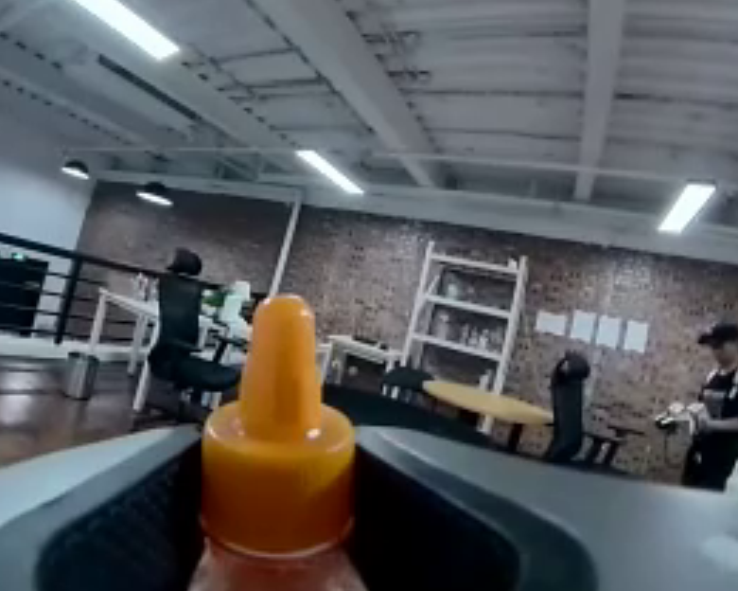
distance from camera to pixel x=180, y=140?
461.2cm
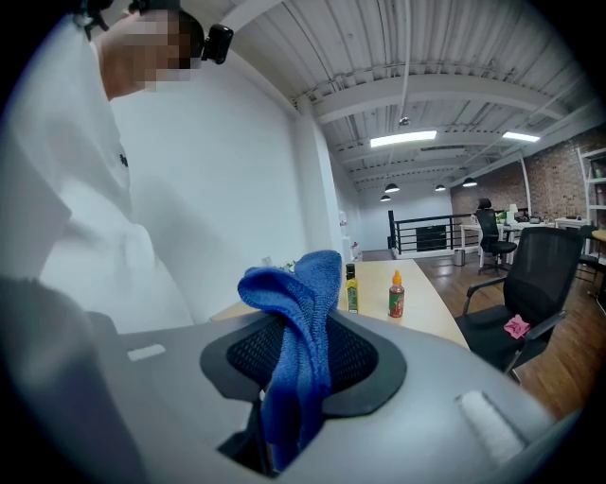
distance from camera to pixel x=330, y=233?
160.2cm
